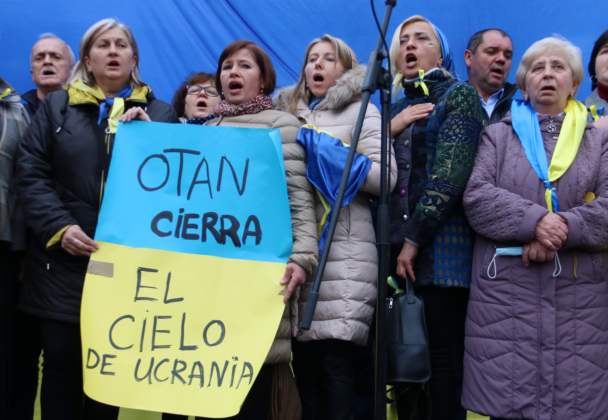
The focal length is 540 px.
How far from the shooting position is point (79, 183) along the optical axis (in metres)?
2.32

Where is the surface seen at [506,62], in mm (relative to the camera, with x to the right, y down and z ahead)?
(1342, -975, 3559)

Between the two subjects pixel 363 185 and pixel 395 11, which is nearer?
pixel 363 185

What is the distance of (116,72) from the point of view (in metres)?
2.48

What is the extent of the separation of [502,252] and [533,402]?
619 mm

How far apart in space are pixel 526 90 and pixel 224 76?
1.46 m

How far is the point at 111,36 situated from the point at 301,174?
1.10 meters

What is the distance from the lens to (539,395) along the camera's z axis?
2191 mm

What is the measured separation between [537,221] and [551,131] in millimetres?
497

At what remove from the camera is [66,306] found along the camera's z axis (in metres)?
2.25

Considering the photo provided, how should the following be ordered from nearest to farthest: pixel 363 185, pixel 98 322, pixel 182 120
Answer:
pixel 98 322 → pixel 363 185 → pixel 182 120

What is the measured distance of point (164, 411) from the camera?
1958 mm

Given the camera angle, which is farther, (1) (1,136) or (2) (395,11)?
(2) (395,11)

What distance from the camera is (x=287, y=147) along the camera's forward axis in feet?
7.98

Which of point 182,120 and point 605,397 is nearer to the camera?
point 605,397

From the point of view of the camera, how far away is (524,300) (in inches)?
89.1

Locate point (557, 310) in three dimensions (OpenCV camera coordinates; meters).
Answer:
(1.06, 0.42, 2.24)

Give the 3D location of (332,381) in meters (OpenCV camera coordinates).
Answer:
(0.13, 0.77, 2.43)

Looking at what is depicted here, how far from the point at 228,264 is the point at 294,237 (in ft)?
1.02

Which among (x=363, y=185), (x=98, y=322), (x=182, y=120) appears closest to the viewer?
(x=98, y=322)

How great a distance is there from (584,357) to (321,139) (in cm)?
144

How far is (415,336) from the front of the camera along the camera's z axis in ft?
7.76

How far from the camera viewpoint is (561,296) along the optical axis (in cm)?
225
